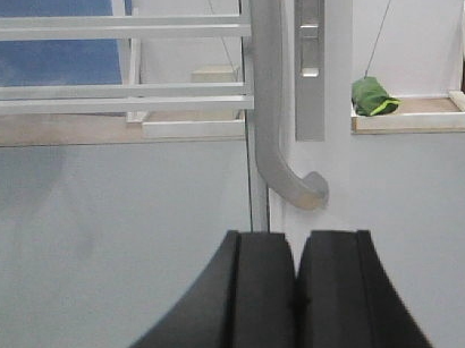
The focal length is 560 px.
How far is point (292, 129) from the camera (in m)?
0.514
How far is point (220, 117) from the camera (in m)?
0.530
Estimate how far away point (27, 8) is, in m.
0.513
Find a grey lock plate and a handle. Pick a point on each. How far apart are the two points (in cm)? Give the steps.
Grey lock plate: pixel (310, 16), depth ≈ 48.2 cm
Handle: pixel (273, 141), depth ≈ 50.7 cm
Difference in the image plane ≈ 11.2 cm
Depth difference = 50.7 - 48.2 = 2.5 cm
Straight-line distance = √(difference in the image plane² + depth difference²) = √(11.2² + 2.5²) = 11.5 cm
